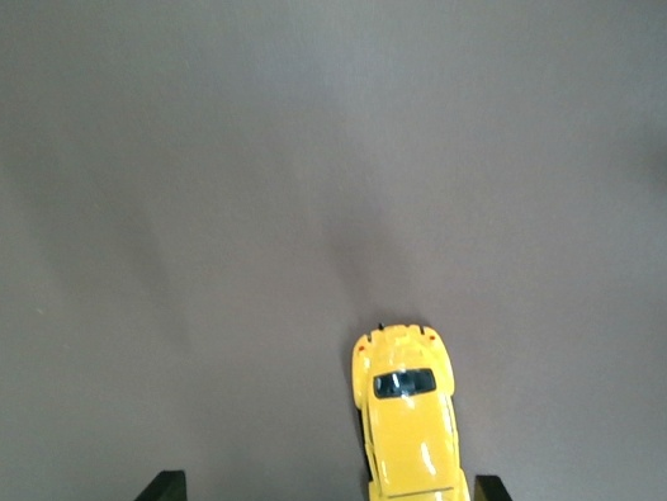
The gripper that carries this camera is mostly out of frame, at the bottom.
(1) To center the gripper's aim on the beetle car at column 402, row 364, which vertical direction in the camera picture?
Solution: up
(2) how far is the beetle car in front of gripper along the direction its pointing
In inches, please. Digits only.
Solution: 1.7
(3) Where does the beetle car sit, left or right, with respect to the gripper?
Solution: right
